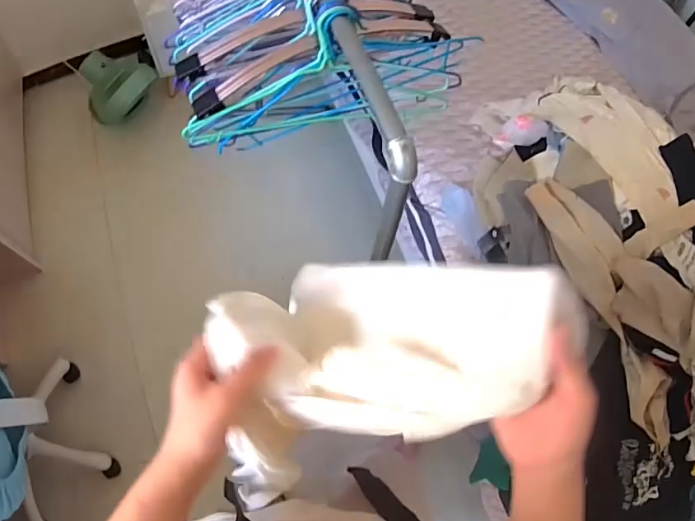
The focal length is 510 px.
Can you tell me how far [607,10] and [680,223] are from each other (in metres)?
0.72

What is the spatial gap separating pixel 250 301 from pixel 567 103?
0.74 m

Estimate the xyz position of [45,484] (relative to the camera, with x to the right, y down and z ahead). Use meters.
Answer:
(-0.819, 0.620, 1.118)

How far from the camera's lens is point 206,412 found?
35.1 centimetres

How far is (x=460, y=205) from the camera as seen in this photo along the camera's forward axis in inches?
37.98

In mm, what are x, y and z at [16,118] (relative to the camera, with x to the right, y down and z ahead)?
(-1059, -491, 1350)

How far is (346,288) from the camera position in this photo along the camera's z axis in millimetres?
454

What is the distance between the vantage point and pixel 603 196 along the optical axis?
815 millimetres

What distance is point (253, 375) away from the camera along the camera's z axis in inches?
14.85

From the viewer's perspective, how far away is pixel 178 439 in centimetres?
34.7

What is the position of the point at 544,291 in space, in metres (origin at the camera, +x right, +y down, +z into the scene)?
(0.128, 0.018, 0.311)

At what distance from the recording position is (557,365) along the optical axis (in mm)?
304

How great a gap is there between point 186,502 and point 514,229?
2.356 feet

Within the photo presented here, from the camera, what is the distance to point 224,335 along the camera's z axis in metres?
0.39

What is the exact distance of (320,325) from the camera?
0.54 meters
